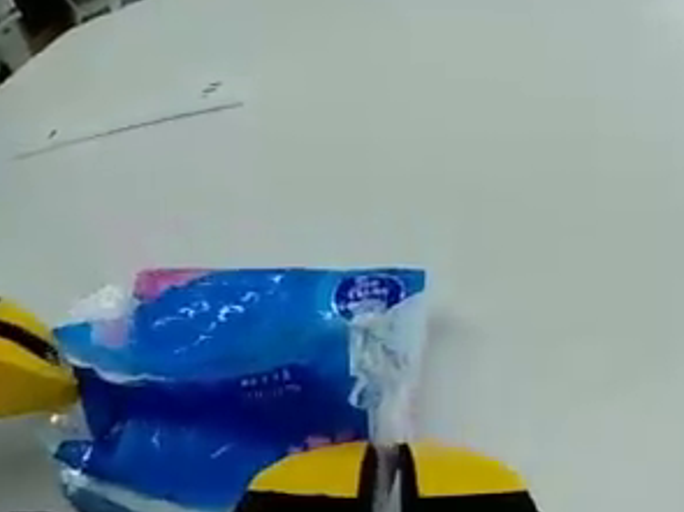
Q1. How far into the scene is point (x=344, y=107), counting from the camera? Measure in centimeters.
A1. 29.7

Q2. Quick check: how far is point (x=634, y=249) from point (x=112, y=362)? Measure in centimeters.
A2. 20.0

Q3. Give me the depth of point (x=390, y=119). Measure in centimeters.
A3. 27.4

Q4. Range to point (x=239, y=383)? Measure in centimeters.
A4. 13.6

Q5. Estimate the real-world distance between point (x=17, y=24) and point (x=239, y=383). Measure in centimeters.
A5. 450.5

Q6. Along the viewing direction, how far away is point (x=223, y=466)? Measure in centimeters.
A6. 13.7

